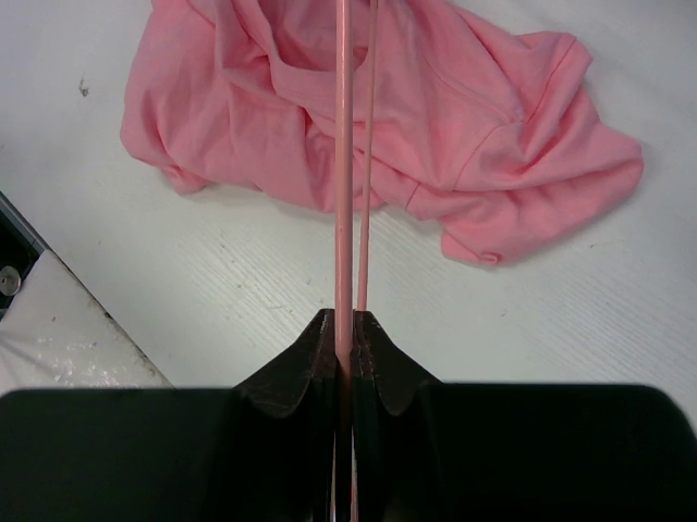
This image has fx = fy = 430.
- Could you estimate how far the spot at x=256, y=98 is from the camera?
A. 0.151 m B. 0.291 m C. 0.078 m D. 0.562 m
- B
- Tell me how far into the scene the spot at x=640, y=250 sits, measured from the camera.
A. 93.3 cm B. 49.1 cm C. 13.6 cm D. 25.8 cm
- D
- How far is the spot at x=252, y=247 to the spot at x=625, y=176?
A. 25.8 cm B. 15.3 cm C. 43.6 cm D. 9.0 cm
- A
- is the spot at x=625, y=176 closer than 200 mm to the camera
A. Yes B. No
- B
